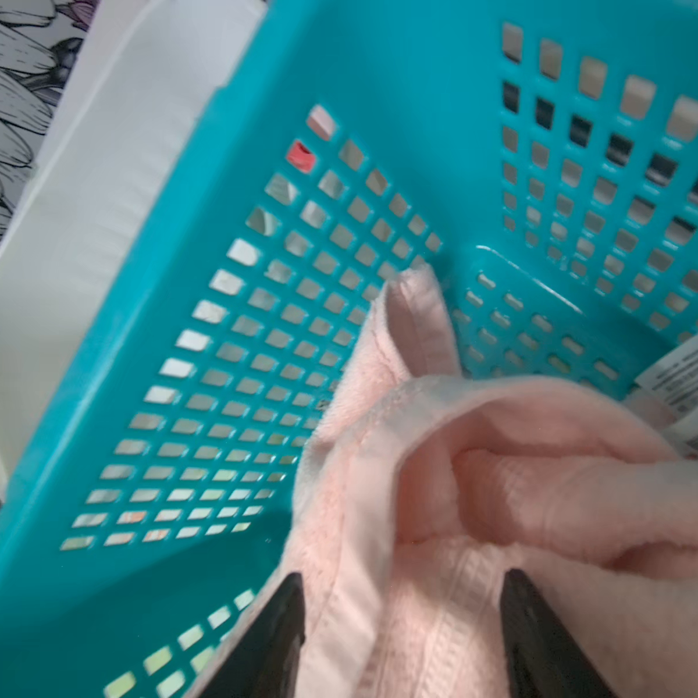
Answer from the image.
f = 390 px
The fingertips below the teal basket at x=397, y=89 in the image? Yes.
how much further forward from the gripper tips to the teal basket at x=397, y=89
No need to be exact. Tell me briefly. Approx. 7 centimeters.
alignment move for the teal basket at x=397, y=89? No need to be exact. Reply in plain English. 0 centimeters to the left and 10 centimeters up to line up with the teal basket at x=397, y=89.
